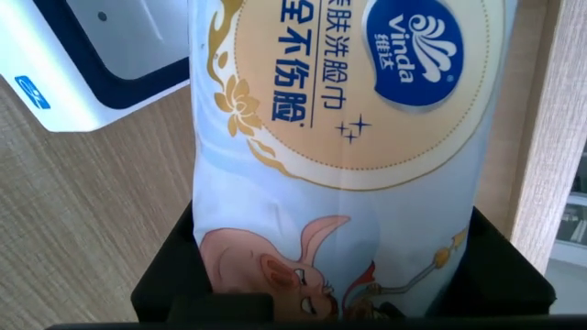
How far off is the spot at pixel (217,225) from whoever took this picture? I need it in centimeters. about 7.3 centimeters
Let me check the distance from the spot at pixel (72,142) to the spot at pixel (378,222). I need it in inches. about 7.7 inches
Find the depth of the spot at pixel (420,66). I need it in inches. about 2.5 inches
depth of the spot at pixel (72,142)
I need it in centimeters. about 18.5 centimeters
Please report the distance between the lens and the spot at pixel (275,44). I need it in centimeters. about 6.2 centimeters
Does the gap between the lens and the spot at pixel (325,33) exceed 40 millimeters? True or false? true
